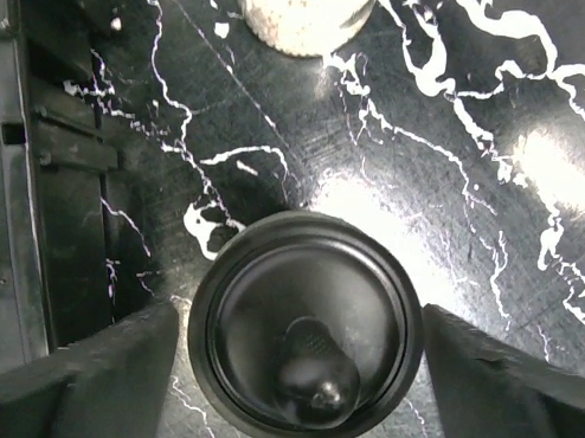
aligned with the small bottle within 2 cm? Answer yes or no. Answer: no
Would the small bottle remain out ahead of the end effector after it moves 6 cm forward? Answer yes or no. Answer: yes
